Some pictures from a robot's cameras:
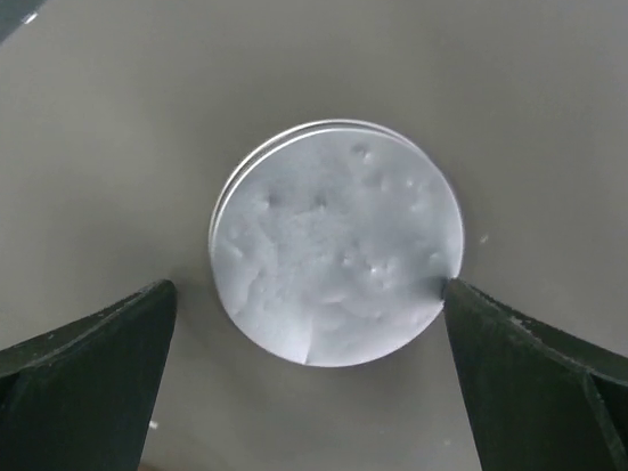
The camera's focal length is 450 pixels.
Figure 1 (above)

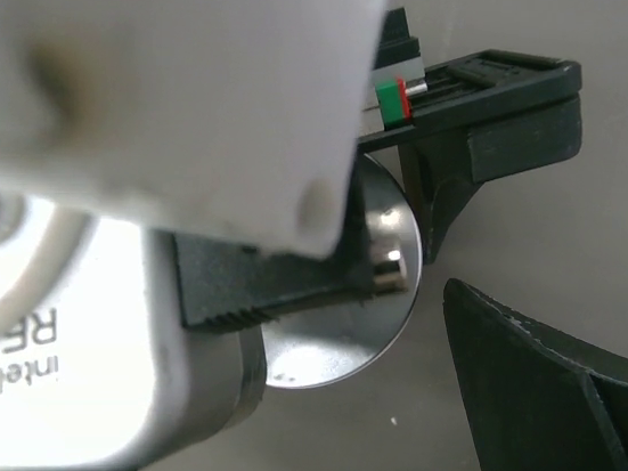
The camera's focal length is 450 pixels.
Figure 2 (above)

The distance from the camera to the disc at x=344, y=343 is 138 mm.
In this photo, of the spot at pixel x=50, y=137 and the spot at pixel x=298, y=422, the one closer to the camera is the spot at pixel x=50, y=137.
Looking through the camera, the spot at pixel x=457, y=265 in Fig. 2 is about 197 mm away.
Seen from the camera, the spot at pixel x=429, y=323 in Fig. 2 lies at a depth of 197 mm.
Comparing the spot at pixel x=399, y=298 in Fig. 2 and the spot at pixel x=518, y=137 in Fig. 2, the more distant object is the spot at pixel x=399, y=298 in Fig. 2.
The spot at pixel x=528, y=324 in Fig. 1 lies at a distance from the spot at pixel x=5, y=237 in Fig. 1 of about 155 mm.
